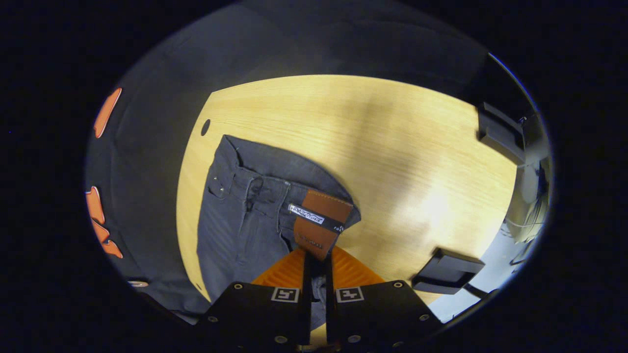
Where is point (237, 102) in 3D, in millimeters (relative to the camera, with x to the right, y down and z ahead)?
(-179, -205, 288)

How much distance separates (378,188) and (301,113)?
15.7 centimetres

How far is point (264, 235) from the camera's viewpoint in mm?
187

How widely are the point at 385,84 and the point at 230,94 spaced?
0.379 meters

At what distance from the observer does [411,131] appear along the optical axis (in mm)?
146

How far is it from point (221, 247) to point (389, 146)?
0.344 metres

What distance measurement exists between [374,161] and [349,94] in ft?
0.372

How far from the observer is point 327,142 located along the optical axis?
0.610 feet

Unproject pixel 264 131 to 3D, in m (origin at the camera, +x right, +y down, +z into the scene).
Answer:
(-0.081, -0.089, 0.231)

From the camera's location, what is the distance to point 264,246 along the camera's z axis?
0.185 meters

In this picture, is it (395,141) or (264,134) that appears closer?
(395,141)

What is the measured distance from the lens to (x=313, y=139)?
19.4cm

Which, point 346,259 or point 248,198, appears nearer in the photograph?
point 346,259

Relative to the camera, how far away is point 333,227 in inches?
4.43

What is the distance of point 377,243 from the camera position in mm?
146

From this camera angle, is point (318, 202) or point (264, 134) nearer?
point (318, 202)

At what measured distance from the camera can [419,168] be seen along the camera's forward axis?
0.139 meters
